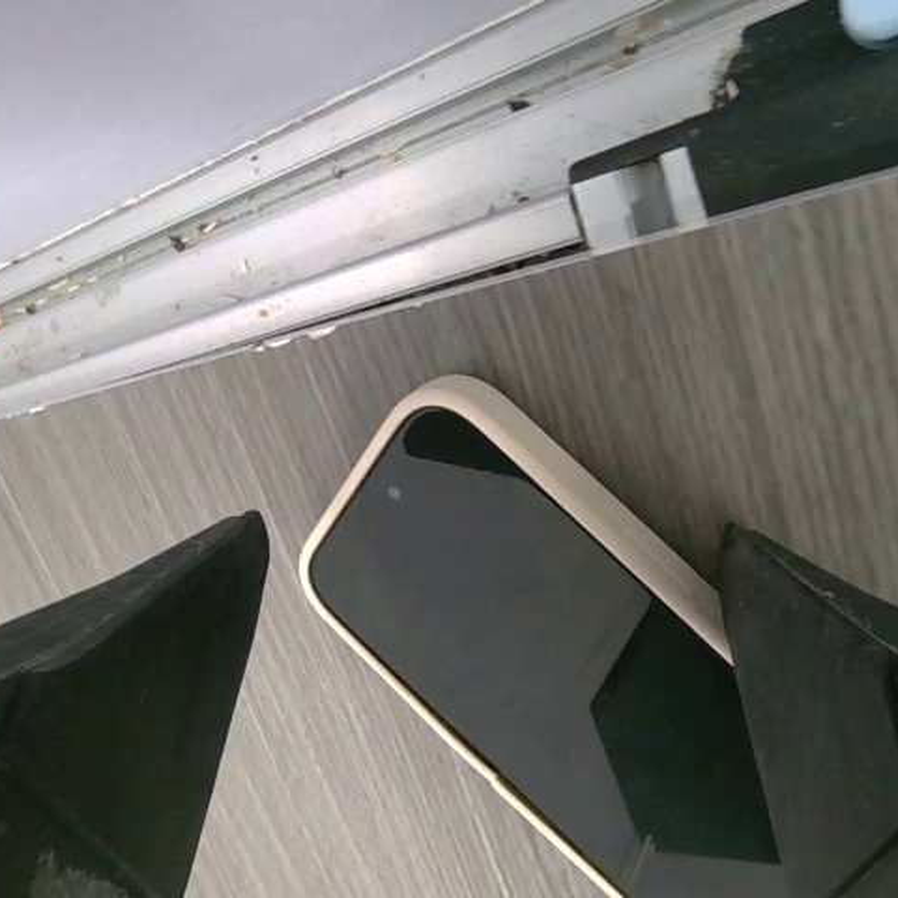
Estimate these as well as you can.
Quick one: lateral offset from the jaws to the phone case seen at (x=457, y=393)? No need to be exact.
Maybe 6 mm left.
